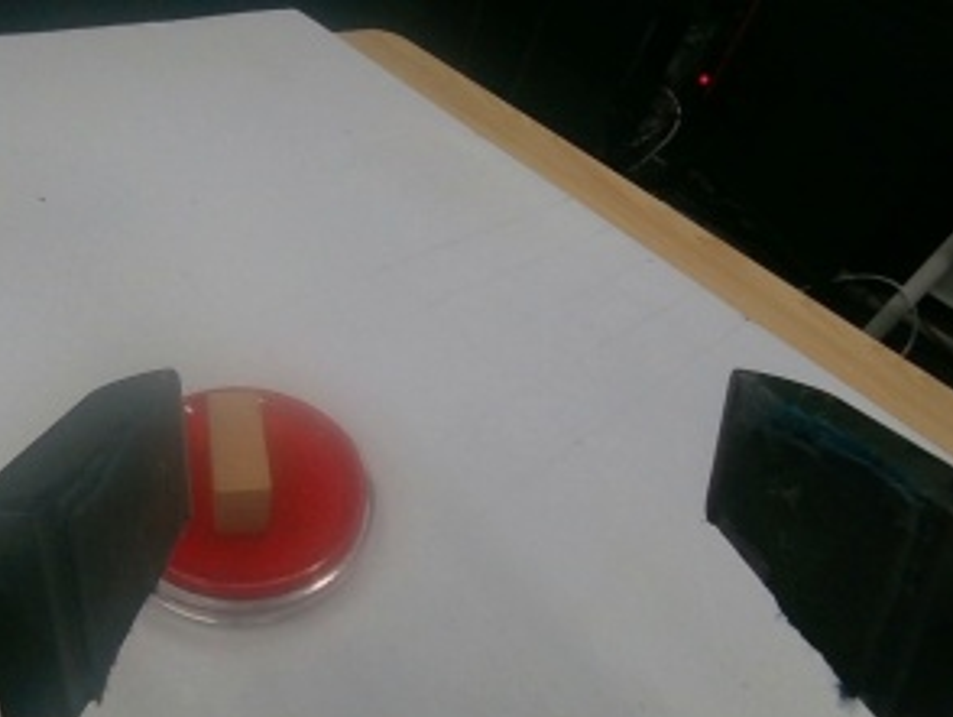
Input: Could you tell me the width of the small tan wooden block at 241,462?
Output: The width of the small tan wooden block at 241,462 is 1.4cm.
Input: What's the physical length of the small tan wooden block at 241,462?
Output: The estimated length of the small tan wooden block at 241,462 is 4.0cm.
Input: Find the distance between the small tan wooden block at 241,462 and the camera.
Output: Along the camera's viewing axis, the small tan wooden block at 241,462 is 18.9cm out.
